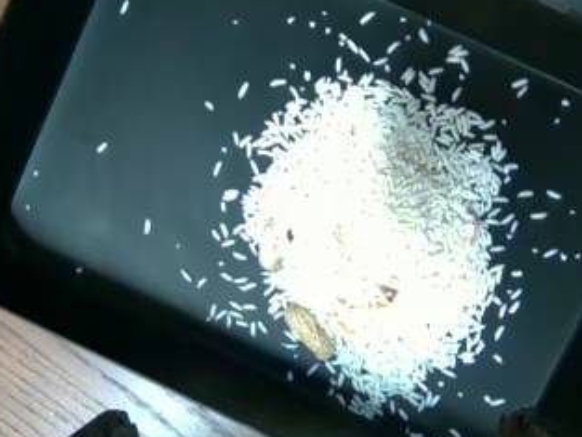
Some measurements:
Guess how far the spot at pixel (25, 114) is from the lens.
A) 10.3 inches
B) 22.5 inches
A
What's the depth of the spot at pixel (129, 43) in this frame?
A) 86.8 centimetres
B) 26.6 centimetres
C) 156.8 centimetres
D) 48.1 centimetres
B
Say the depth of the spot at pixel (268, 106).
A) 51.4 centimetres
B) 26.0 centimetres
B
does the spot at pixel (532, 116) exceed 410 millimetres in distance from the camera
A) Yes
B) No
B
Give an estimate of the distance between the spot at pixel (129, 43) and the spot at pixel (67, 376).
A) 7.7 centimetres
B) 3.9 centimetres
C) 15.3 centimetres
C
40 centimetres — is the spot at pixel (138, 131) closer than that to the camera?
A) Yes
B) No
A
